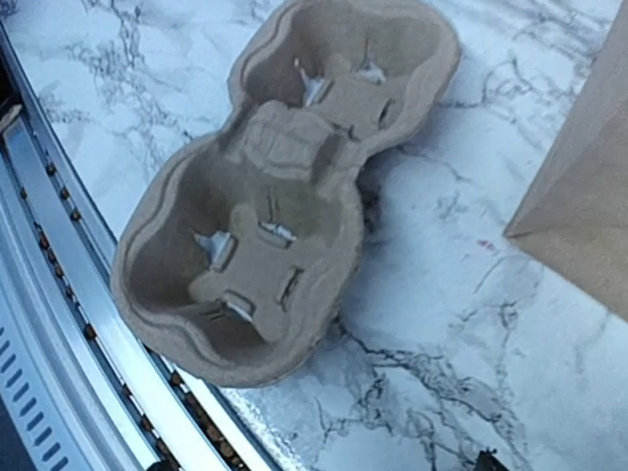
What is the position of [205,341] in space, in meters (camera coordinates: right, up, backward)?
(-0.044, -0.043, -0.179)

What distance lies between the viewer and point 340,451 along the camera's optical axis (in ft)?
0.636

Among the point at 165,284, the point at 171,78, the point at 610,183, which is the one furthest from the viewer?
the point at 171,78

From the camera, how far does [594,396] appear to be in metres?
0.181

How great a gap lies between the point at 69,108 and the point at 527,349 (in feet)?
1.094

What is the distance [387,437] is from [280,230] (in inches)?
4.50

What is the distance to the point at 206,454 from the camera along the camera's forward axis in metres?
0.204

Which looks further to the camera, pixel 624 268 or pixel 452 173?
pixel 452 173

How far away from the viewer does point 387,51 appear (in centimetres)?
24.2

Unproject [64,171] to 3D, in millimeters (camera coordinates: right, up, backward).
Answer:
(-170, 45, -280)

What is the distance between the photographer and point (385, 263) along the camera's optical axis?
220 millimetres

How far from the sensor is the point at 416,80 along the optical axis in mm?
203

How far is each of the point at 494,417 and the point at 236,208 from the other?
0.163 meters

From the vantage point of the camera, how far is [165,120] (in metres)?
0.274

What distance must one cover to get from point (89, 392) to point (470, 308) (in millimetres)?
205

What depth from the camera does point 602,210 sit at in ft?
0.464

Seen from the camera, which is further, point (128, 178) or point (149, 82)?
point (149, 82)

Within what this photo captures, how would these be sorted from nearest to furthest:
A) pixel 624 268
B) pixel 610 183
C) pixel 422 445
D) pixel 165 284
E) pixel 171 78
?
pixel 610 183 → pixel 624 268 → pixel 422 445 → pixel 165 284 → pixel 171 78

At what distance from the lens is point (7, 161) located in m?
0.297

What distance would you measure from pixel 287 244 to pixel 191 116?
0.109 meters

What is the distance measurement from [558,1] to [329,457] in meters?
0.318

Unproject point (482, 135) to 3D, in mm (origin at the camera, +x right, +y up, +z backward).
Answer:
(91, 55, -235)

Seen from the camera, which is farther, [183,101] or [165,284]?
[183,101]
